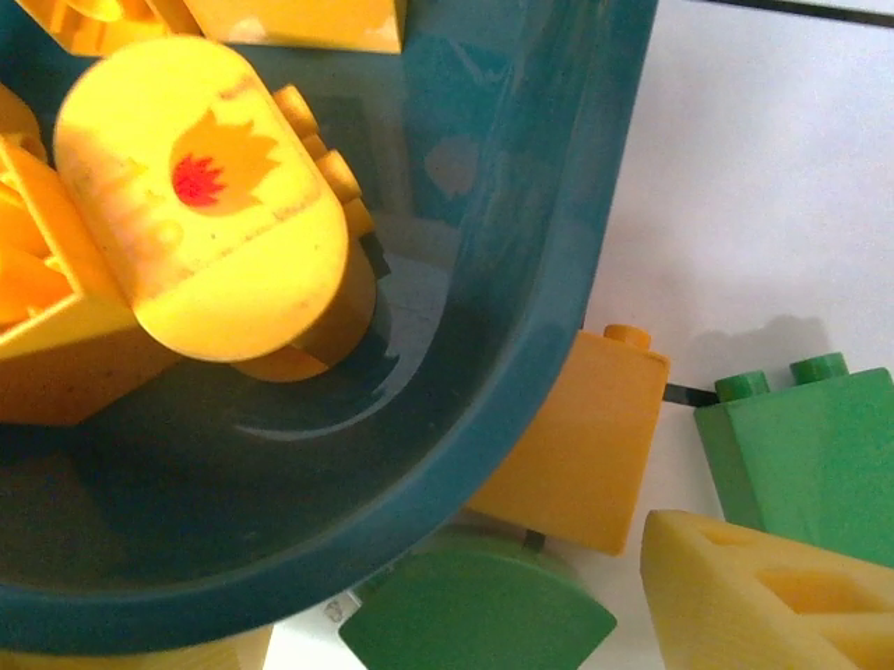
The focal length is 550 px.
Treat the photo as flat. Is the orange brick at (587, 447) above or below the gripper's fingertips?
The orange brick at (587, 447) appears above the gripper's fingertips in the photo.
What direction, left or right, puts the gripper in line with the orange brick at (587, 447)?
I'd say right.
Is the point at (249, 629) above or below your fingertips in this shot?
The point at (249, 629) appears below the fingertips in the shot.
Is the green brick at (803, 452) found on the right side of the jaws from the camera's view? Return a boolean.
True
